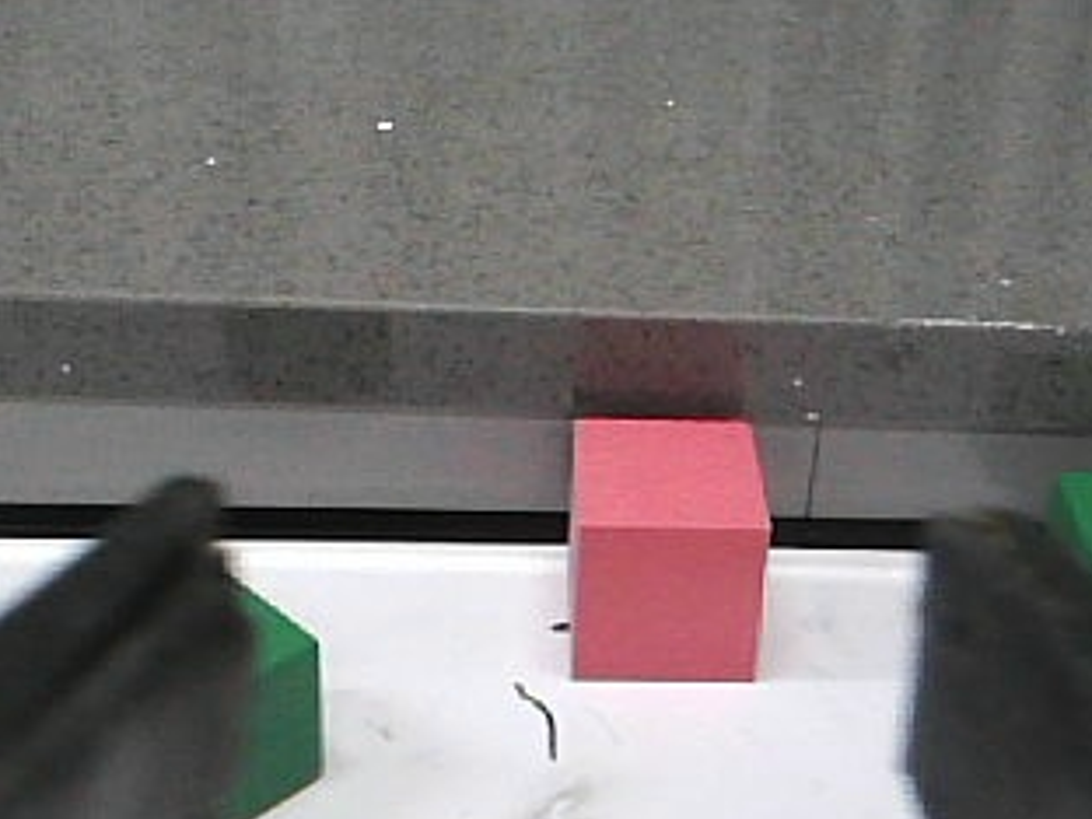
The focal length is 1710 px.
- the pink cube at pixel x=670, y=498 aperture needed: 5.9cm
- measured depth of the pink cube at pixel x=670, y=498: 53.2cm
